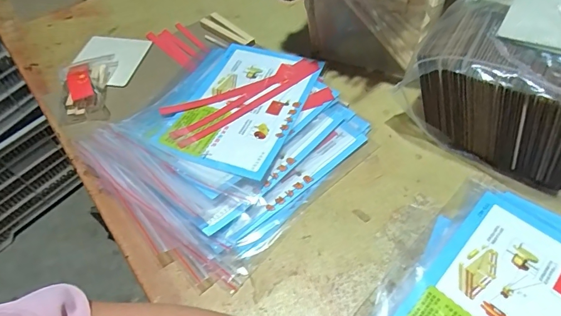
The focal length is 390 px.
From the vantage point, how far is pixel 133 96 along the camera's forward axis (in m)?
0.530

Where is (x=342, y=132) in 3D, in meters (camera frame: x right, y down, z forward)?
(0.074, -0.031, 0.461)

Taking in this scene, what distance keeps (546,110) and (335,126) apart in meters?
0.208

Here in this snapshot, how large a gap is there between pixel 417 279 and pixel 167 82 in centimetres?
39.5

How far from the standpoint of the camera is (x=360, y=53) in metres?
0.541

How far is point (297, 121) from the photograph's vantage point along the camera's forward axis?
46.8cm

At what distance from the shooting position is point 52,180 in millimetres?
1238

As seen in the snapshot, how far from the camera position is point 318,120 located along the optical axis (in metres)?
0.469

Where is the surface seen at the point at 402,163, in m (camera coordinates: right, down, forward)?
(0.136, 0.006, 0.435)

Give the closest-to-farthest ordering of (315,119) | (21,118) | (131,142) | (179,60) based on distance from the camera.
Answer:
(131,142), (315,119), (179,60), (21,118)

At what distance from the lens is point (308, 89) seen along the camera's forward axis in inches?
19.76

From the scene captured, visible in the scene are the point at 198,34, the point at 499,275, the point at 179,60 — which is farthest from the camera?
the point at 198,34

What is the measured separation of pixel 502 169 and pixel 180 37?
0.484m

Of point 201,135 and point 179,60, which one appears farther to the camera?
point 179,60

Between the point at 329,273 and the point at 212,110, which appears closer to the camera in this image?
the point at 329,273

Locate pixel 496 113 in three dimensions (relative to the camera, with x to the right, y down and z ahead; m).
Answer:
(0.207, -0.042, 0.372)

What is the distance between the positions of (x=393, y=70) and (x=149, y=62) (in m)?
0.348

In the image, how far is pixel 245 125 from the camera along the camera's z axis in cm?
46.7

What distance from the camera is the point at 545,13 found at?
374 mm

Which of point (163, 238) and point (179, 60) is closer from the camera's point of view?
point (163, 238)

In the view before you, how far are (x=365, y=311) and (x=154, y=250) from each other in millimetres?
206

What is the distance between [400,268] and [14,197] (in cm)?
120.7

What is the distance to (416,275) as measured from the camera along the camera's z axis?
35.2 centimetres
